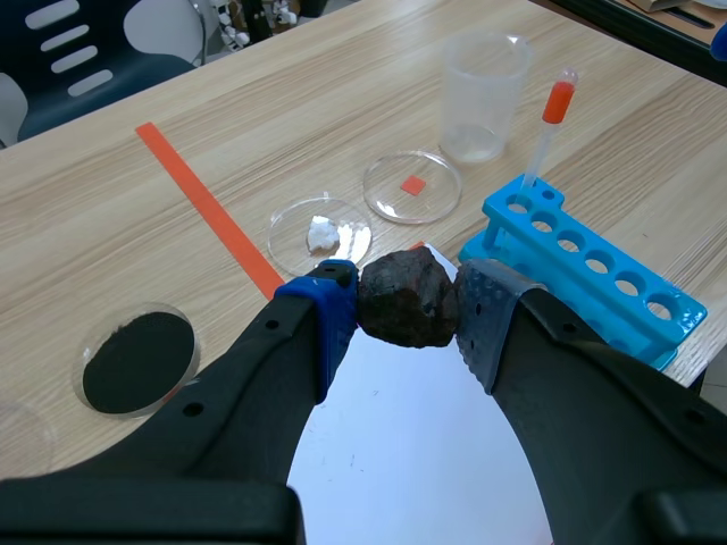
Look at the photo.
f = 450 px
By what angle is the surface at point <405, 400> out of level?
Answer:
roughly 1°
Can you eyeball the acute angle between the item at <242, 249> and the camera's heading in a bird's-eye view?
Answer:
roughly 35°
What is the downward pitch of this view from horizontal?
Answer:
roughly 55°
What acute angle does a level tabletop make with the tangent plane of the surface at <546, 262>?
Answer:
roughly 76°
